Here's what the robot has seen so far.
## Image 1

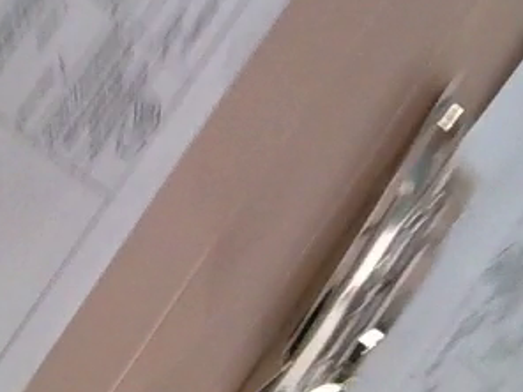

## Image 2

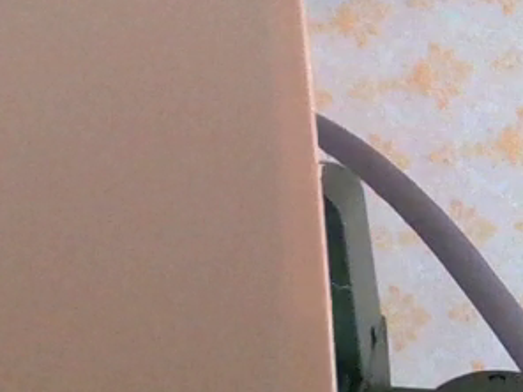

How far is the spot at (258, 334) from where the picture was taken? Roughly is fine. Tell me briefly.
Somewhere near 9 cm.
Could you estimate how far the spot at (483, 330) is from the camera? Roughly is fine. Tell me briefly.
About 63 cm from the camera.
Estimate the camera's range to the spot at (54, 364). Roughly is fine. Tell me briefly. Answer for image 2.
It's 9 cm away.
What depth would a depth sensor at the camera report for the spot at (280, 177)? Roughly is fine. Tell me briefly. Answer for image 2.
9 cm from the camera.
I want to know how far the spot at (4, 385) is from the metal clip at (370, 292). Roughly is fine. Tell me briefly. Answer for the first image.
approx 9 cm
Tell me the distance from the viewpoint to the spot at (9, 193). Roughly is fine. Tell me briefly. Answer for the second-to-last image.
Estimated at 13 cm.
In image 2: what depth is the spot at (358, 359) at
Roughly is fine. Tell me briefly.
It's 18 cm away.
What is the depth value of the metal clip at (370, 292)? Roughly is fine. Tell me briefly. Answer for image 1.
I'd say 18 cm.
